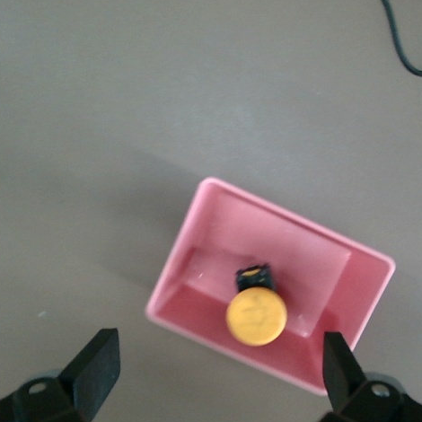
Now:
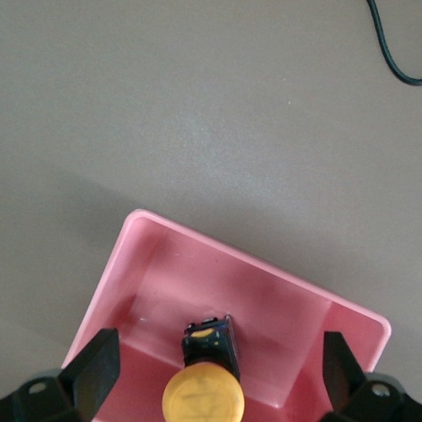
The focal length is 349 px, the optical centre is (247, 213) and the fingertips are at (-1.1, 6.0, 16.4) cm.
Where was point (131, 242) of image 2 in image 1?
[202, 202]
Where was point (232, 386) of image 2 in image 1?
[278, 303]
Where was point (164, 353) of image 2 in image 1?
[218, 292]
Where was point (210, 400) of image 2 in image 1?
[262, 312]
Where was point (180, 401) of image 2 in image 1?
[240, 313]
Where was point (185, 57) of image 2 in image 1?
[233, 57]
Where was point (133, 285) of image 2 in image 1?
[198, 239]
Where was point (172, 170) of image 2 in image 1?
[224, 148]
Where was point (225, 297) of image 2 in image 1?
[266, 249]
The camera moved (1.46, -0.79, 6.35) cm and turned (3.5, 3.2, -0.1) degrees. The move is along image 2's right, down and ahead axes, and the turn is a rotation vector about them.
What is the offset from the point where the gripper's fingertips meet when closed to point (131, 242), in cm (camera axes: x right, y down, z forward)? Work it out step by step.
In image 1: (202, 202)
Lens distortion: small
Corrected for the turn = (202, 202) rotated by (-3.5, -3.2, 0.1) degrees = (182, 223)
Parallax in x = 182 - 131 = 51 px
Pixels from centre = 182 - 247 = -65 px
Depth = (focal length * move right - pixels from centre * move ahead) / parallax = (349 * 1.46 - (-65) * 6.35) / 51 = (509.54 - (-412.75)) / 51 = 922.29 / 51 = 18.1 cm
Right of the camera = (x - centre x) * depth / focal length = (131 - 247) * 18.1 / 349 = -6.0 cm
Down from the camera = (y - centre y) * depth / focal length = (242 - 213) * 18.1 / 349 = 1.5 cm
Offset = (right, down, depth) - fingertips = (-6.0, 1.5, 18.1) - (-1.1, 6.0, 16.4) = (-4.9, -4.5, 1.7) cm
Between the fingers? no
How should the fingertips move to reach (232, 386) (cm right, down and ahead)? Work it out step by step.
In image 1: (278, 303)
Lens distortion: small
Corrected for the turn = (278, 303) rotated by (-3.5, -3.2, 0.1) degrees = (259, 326)
Parallax in y = 326 - 386 = -60 px
Pixels from centre = 326 - 213 = 113 px
Depth = (focal length * move down - pixels from centre * move ahead) / parallax = (349 * (-0.79) - 113 * 6.35) / (-60) = (-275.71 - 717.55) / (-60) = -993.26 / (-60) = 16.6 cm
Right of the camera = (x - centre x) * depth / focal length = (232 - 247) * 16.6 / 349 = -0.7 cm
Down from the camera = (y - centre y) * depth / focal length = (386 - 213) * 16.6 / 349 = 8.2 cm
Offset = (right, down, depth) - fingertips = (-0.7, 8.2, 16.6) - (-1.1, 6.0, 16.4) = (0.4, 2.2, 0.2) cm
Between the fingers? no
